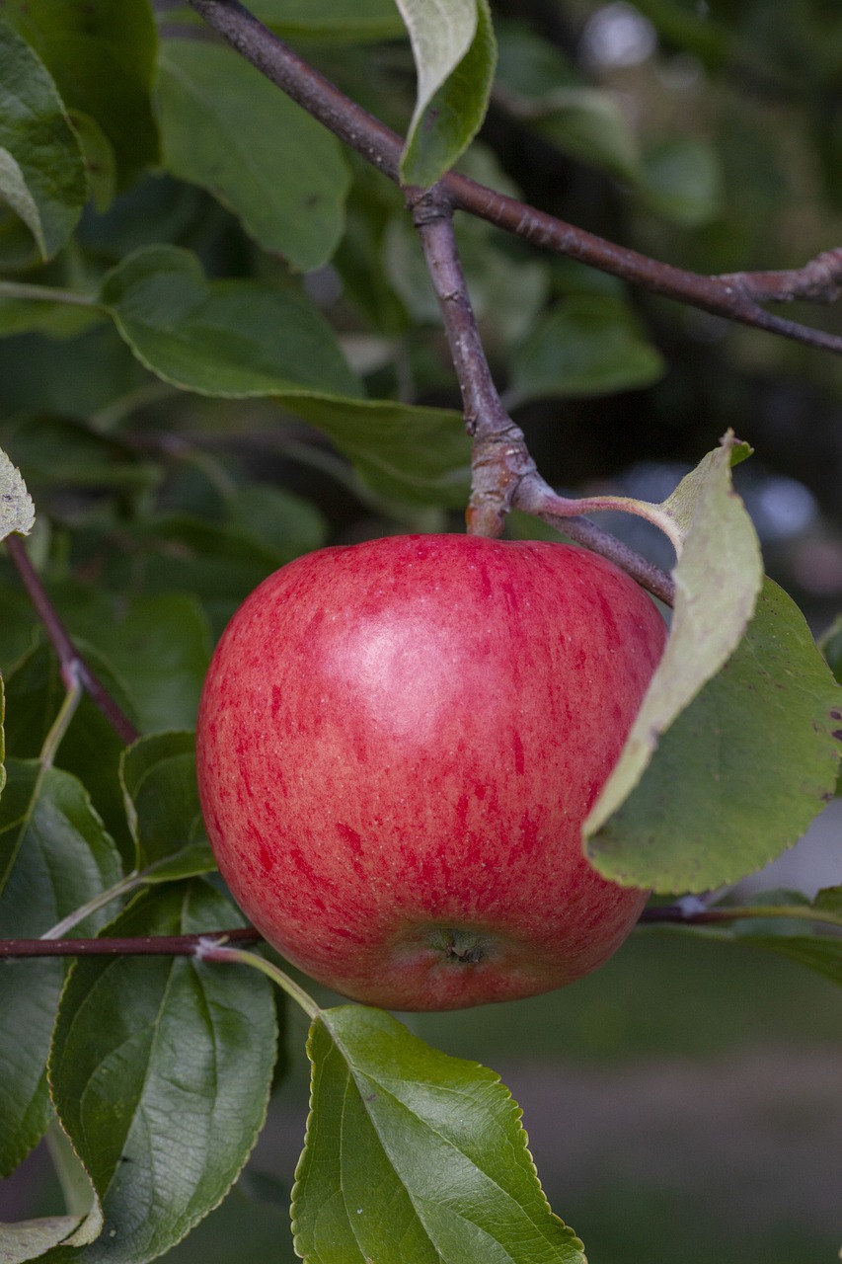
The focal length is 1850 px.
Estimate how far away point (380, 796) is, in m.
0.311
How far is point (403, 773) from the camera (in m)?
0.310
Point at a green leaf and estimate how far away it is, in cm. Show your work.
Location: (693, 621)
Edge pixels: (602, 871), (738, 446)
Size in the image = √((738 - 602)² + (871 - 446)²) = 446 px
Real size ≈ 6.5 cm
Depth = focal length · real size / size in the image = 1850 · 6.5 / 446 = 27.0 cm
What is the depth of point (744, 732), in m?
0.298
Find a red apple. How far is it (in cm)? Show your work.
Location: (424, 762)
Edge pixels: (379, 1005), (474, 538)
Size in the image = √((474 - 379)² + (1005 - 538)²) = 477 px
Real size ≈ 8.2 cm
Depth = focal length · real size / size in the image = 1850 · 8.2 / 477 = 31.8 cm
